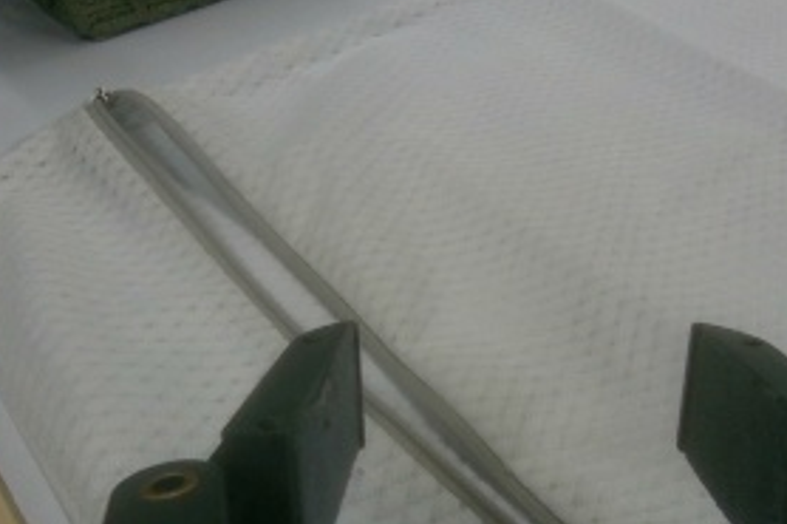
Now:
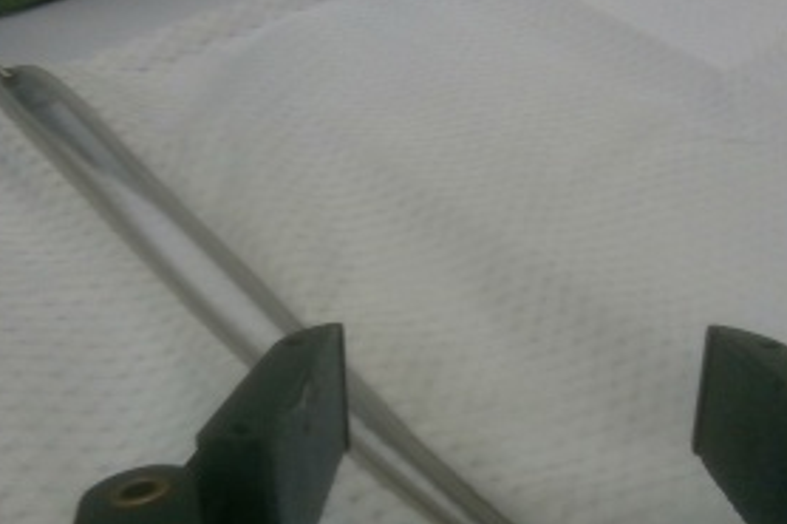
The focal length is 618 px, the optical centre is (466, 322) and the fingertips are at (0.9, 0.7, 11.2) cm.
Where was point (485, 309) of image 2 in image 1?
[576, 341]
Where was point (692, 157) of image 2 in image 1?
[779, 189]
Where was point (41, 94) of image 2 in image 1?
[136, 117]
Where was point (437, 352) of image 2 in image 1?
[530, 384]
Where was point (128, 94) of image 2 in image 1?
[220, 119]
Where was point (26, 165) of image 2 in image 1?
[126, 187]
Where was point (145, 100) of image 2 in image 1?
[236, 124]
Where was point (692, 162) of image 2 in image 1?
[779, 195]
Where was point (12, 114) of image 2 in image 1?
[113, 137]
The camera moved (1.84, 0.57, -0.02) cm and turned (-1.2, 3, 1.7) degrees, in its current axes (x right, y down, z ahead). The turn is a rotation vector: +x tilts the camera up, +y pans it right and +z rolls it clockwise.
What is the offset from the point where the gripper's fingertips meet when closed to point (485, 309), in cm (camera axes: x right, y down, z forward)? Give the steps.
In image 1: (576, 341)
Lens distortion: small
With the camera's turn undone = (576, 341) rotated by (1.2, -3, -1.7) degrees = (543, 325)
Parallax in x = 543 - 485 = 58 px
Pixels from centre = 543 - 466 = 77 px
Depth = (focal length * move right - pixels from centre * move ahead) / parallax = (618 * 1.84 - 77 * (-0.02)) / 58 = (1137.12 - (-1.54)) / 58 = 1138.66 / 58 = 19.6 cm
Right of the camera = (x - centre x) * depth / focal length = (485 - 466) * 19.6 / 618 = 0.6 cm
Down from the camera = (y - centre y) * depth / focal length = (309 - 322) * 19.6 / 618 = -0.4 cm
Offset = (right, down, depth) - fingertips = (0.6, -0.4, 19.6) - (0.9, 0.7, 11.2) = (-0.3, -1.1, 8.4) cm
Between the fingers? no
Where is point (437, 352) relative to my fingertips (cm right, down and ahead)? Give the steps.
In image 1: (530, 384)
Lens distortion: small
With the camera's turn undone = (530, 384) rotated by (1.2, -3, -1.7) degrees = (499, 369)
Parallax in x = 499 - 437 = 62 px
Pixels from centre = 499 - 466 = 33 px
Depth = (focal length * move right - pixels from centre * move ahead) / parallax = (618 * 1.84 - 33 * (-0.02)) / 62 = (1137.12 - (-0.66)) / 62 = 1137.78 / 62 = 18.4 cm
Right of the camera = (x - centre x) * depth / focal length = (437 - 466) * 18.4 / 618 = -0.9 cm
Down from the camera = (y - centre y) * depth / focal length = (352 - 322) * 18.4 / 618 = 0.9 cm
Offset = (right, down, depth) - fingertips = (-0.9, 0.9, 18.4) - (0.9, 0.7, 11.2) = (-1.8, 0.2, 7.2) cm
Between the fingers? no
